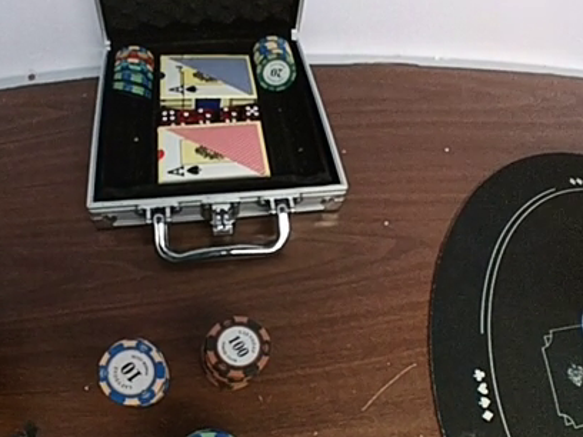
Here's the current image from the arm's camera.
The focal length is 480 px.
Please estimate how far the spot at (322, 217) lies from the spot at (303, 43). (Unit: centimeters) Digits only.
23
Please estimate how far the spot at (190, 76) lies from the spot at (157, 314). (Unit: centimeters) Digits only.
23
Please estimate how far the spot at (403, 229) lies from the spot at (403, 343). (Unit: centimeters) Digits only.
10
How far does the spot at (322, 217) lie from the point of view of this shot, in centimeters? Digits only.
40
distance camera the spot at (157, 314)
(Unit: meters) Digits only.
0.34
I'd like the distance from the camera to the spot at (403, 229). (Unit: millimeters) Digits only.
409
